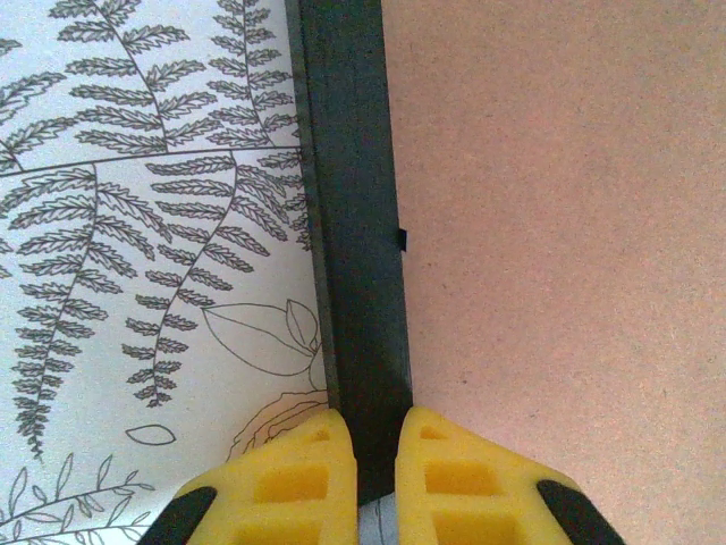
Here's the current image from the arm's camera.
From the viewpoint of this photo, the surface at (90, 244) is 3.3in away.
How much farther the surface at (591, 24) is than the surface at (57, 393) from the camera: 1.0in.
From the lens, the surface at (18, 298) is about 3.2in away.
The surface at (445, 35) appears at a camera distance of 3.9in.
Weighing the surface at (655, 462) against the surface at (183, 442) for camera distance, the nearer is the surface at (183, 442).
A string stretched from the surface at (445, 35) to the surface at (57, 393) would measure 4.3in.
